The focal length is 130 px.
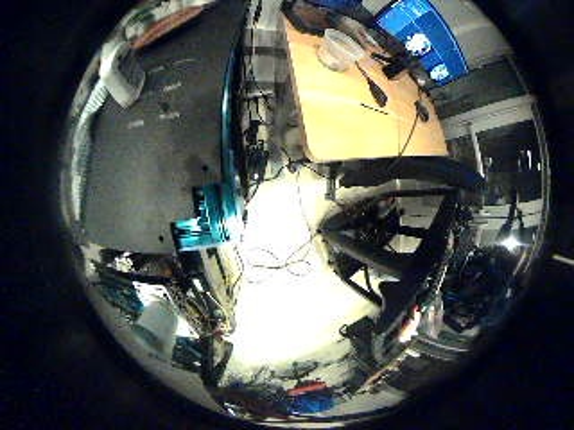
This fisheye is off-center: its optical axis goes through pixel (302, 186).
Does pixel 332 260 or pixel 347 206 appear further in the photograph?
pixel 347 206

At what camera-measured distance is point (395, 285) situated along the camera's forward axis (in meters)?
0.29

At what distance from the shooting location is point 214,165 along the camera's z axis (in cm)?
16.9

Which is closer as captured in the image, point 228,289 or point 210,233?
point 210,233

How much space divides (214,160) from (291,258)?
41.74 inches

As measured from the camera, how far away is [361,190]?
1315mm

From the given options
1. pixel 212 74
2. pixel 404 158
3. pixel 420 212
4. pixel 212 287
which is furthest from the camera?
pixel 420 212

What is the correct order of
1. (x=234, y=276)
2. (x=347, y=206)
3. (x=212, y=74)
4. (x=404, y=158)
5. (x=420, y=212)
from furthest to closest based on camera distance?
(x=420, y=212)
(x=347, y=206)
(x=234, y=276)
(x=404, y=158)
(x=212, y=74)

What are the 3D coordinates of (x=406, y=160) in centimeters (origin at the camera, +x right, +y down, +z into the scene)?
(32.0, -6.6, 36.2)

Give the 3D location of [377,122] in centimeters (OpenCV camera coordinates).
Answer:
(20.7, -16.8, 33.9)

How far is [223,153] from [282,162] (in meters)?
0.85

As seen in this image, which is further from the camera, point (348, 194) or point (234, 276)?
point (348, 194)

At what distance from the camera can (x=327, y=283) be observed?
1.11m

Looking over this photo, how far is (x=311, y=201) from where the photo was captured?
3.633ft

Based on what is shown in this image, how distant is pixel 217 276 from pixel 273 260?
440mm

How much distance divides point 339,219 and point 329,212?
0.14 metres

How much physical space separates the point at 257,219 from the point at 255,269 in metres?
0.41

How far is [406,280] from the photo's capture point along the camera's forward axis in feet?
0.93

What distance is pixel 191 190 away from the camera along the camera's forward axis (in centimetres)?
15.2

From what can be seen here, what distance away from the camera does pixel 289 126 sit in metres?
1.10

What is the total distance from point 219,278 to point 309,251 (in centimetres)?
72.6

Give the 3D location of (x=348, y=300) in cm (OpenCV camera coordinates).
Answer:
(51.5, 140.8, 120.8)

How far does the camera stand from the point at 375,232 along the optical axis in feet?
3.30
